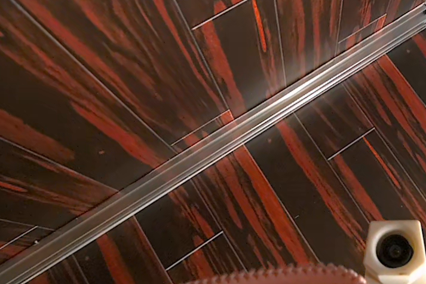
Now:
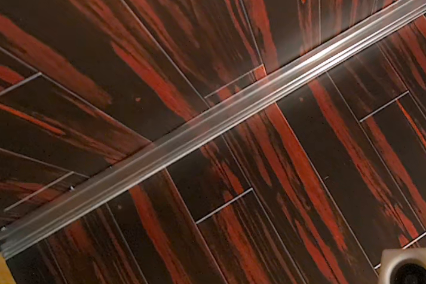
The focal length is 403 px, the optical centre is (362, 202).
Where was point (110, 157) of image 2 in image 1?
[76, 209]
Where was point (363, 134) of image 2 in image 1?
[332, 171]
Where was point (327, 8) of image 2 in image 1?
[290, 54]
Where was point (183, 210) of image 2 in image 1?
[152, 257]
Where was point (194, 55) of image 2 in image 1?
[157, 107]
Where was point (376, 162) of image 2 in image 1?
[346, 199]
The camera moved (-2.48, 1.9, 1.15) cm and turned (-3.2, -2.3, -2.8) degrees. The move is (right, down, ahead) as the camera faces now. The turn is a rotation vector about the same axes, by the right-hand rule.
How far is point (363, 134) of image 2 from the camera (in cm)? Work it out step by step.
In image 1: (332, 171)
Lens distortion: small, but non-square pixels can throw off triangulation
Estimated depth ≈ 73.7 cm
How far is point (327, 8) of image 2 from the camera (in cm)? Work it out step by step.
In image 1: (290, 54)
Lens distortion: small, but non-square pixels can throw off triangulation
Estimated depth ≈ 63.2 cm
